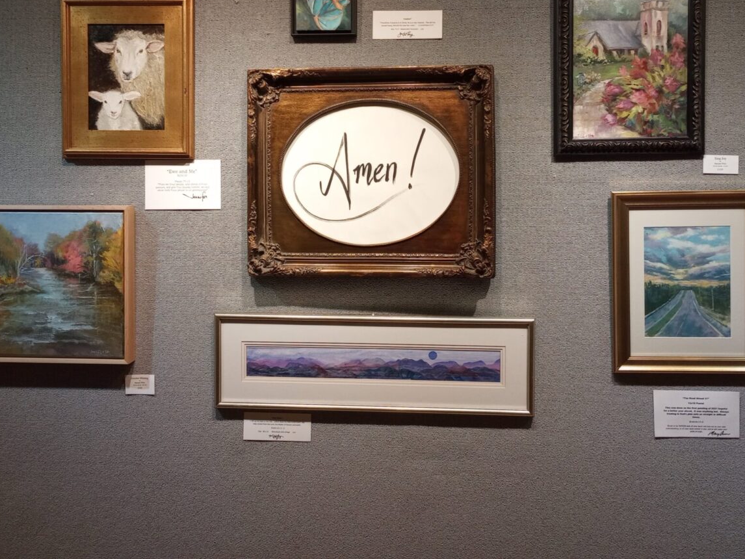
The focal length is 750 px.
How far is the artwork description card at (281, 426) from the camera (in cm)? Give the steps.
Endpoints: (243, 426), (311, 427)
Physical span: about 19.0 cm
Apparent span = sqrt((311 - 243)^2 + (427 - 426)^2) = 68 px
Depth = focal length * physical span / apparent span = 750 * 19.0 / 68 = 209.6 cm
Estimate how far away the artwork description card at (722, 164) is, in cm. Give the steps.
Endpoints: (702, 164), (739, 165)
Physical span: about 9.6 cm
Apparent span = sqrt((739 - 702)^2 + (165 - 164)^2) = 37 px
Depth = focal length * physical span / apparent span = 750 * 9.6 / 37 = 194.6 cm
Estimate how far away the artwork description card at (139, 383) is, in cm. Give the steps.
Endpoints: (124, 384), (155, 384)
Physical span: about 8.6 cm
Apparent span = 155 - 124 = 31 px
Depth = focal length * physical span / apparent span = 750 * 8.6 / 31 = 208.1 cm
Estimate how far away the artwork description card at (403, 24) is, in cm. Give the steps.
Endpoints: (372, 24), (442, 24)
Physical span: about 19.0 cm
Apparent span = 442 - 372 = 70 px
Depth = focal length * physical span / apparent span = 750 * 19.0 / 70 = 203.6 cm
